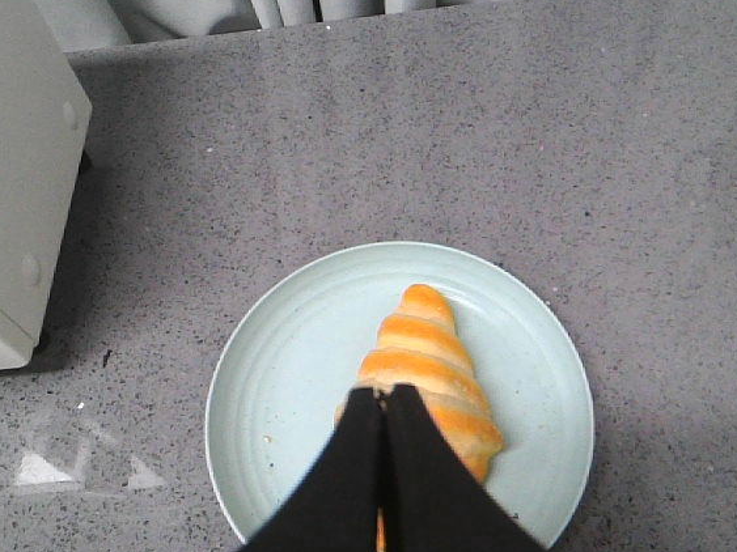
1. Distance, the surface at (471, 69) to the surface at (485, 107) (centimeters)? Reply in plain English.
Straight-line distance, the surface at (471, 69) to the surface at (485, 107): 4.5 cm.
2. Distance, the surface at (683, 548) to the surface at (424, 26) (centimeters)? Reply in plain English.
Straight-line distance, the surface at (683, 548) to the surface at (424, 26): 43.1 cm.
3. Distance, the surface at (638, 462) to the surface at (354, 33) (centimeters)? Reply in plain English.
Straight-line distance, the surface at (638, 462) to the surface at (354, 33): 40.2 cm.
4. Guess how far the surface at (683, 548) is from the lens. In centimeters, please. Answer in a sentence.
From the viewpoint of this photo, the surface at (683, 548) is 31.0 cm away.
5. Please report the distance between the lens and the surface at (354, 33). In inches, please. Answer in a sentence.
The estimated depth of the surface at (354, 33) from the camera is 21.5 in.
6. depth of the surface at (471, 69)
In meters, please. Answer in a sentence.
The distance from the camera to the surface at (471, 69) is 0.512 m.
